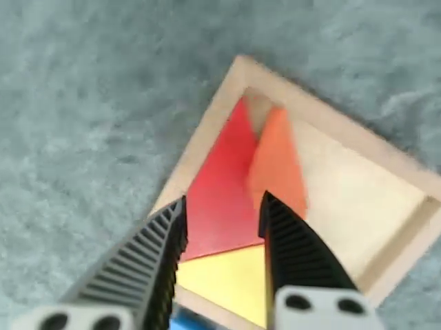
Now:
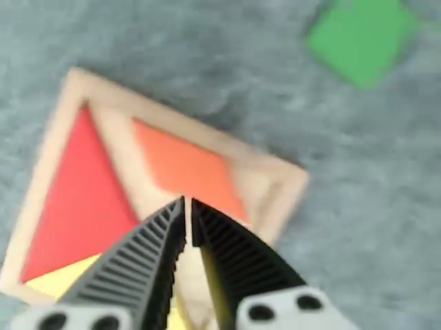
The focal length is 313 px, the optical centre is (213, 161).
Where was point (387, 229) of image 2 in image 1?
out of view
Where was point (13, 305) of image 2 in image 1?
hidden
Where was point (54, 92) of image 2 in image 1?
[227, 78]
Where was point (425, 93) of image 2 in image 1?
out of view
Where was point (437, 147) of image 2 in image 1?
out of view
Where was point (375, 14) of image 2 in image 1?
out of view
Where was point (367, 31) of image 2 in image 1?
out of view
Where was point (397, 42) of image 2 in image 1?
out of view
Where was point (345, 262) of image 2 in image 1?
out of view
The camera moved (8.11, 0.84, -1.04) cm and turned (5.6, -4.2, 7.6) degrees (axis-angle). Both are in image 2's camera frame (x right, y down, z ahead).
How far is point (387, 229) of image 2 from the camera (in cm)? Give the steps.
In image 1: out of view, so can't triangulate
Estimated depth ≈ 14.7 cm
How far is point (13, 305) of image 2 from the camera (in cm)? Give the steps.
In image 1: hidden, so can't triangulate
Estimated depth ≈ 16.9 cm
